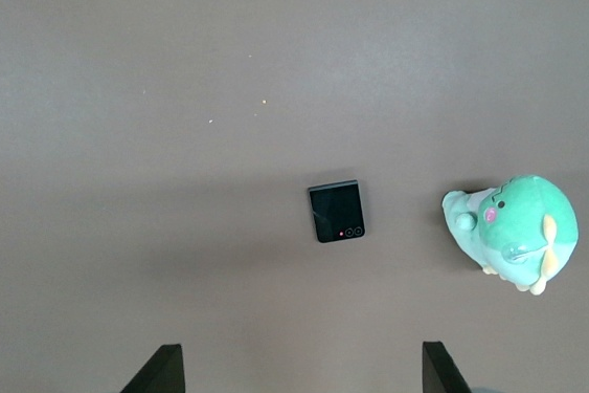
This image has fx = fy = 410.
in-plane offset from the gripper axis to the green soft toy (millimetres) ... right 212, up 2
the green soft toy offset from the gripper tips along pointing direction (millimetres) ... 265
